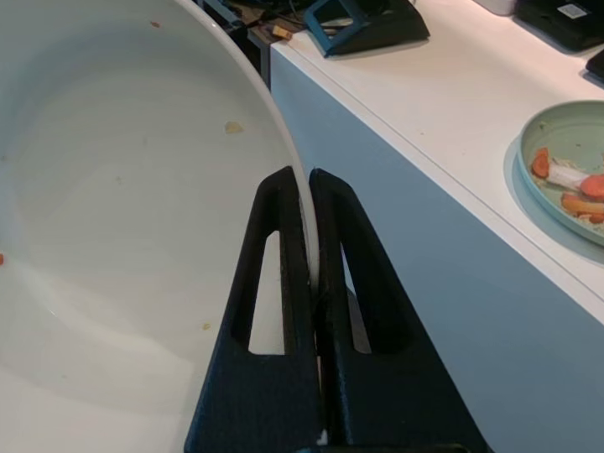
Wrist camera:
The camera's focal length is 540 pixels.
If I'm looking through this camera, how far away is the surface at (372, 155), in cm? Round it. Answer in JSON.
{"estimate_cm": 61}
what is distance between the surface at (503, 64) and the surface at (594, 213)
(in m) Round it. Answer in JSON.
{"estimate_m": 0.25}
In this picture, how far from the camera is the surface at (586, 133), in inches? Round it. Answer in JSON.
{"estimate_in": 23}
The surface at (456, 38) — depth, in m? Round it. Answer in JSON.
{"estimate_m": 0.70}
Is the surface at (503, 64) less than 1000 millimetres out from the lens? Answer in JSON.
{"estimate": true}
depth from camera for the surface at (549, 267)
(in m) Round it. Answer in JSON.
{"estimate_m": 0.48}
